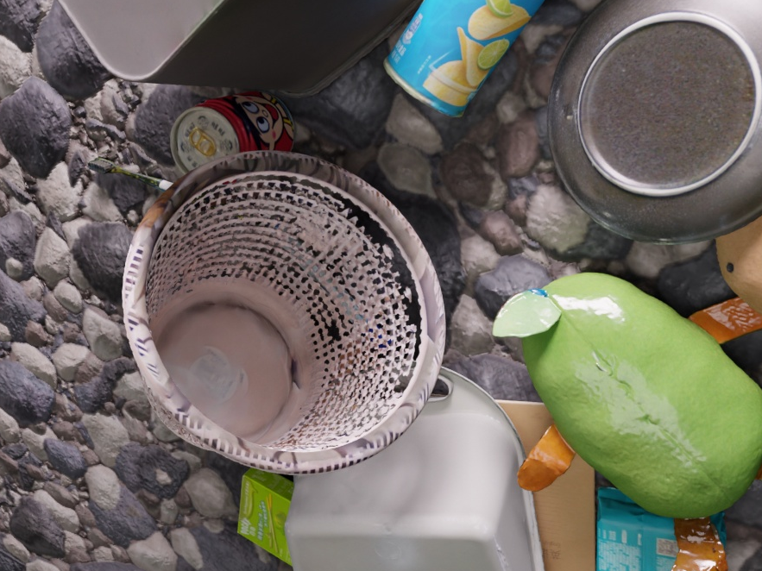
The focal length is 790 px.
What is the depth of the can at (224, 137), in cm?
63.1
